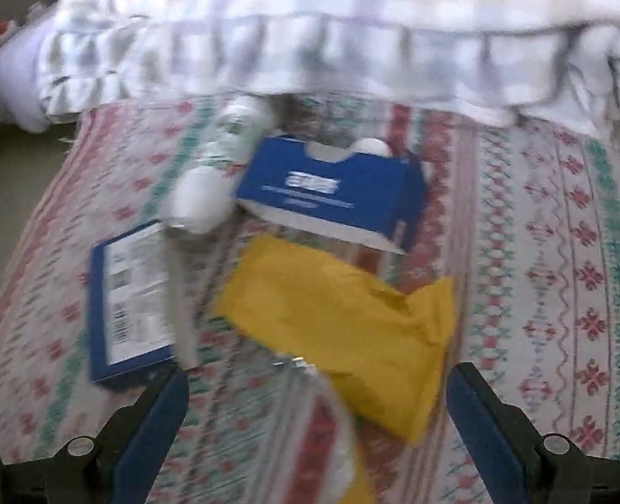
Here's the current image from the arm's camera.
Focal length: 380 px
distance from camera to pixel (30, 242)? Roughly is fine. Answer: 27 cm.
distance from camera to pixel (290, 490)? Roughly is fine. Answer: 14 cm.
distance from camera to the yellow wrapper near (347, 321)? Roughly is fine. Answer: 17 cm.
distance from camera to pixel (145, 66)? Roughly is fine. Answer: 27 cm.
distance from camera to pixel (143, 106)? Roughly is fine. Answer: 32 cm.
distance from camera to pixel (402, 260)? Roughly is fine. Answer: 19 cm.
